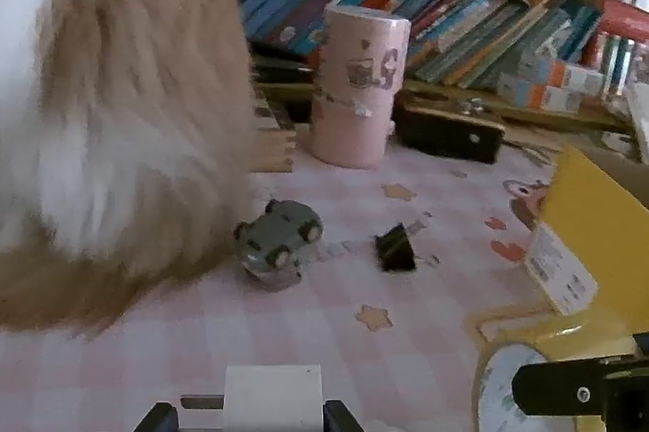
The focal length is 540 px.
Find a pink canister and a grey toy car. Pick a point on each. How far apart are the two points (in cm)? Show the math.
Pink canister: pixel (364, 44), depth ≈ 48.1 cm
Grey toy car: pixel (269, 244), depth ≈ 36.2 cm
Offset across the image ≈ 23.0 cm
Depth offset = 48.1 − 36.2 = 11.9 cm
Total distance = √(offset across the image² + depth offset²) = √(23.0² + 11.9²) = 25.9 cm
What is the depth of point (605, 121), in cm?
74.8
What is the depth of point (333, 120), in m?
0.536
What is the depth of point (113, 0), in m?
0.282
